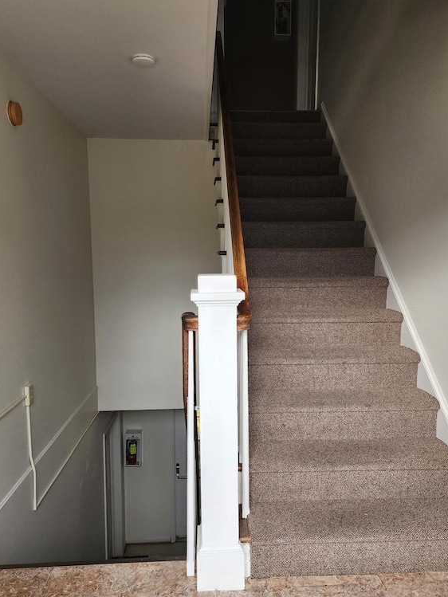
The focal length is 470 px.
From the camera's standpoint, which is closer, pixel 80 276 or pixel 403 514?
pixel 403 514

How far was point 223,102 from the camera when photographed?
3.15 m

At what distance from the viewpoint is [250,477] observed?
6.41ft

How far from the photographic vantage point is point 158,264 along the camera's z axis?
4.20m

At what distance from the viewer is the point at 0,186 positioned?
2.30 metres

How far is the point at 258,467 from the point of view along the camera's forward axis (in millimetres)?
1955

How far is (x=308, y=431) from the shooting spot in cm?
218

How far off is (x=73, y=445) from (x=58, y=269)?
1.34 metres

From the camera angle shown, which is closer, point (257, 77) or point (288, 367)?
point (288, 367)

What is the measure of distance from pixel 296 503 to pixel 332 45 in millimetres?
3964

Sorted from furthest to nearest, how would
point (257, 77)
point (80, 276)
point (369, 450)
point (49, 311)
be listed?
point (257, 77), point (80, 276), point (49, 311), point (369, 450)

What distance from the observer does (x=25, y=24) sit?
6.88 feet

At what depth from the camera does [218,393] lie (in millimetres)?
1637

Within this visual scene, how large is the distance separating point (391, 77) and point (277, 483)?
7.94ft

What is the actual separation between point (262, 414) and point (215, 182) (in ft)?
5.96

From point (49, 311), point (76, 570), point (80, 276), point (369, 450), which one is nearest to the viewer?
point (76, 570)

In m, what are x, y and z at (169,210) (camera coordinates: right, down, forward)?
(-0.49, -0.78, 4.18)

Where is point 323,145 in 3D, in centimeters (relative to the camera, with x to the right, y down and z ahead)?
(85, -130, 401)

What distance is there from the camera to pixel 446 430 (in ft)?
7.06

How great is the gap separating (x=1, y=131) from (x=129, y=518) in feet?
14.4

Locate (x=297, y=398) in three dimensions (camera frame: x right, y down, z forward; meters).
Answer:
(0.37, 0.49, 2.29)

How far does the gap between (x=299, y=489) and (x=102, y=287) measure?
2.78m

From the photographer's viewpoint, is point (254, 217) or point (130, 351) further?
point (130, 351)
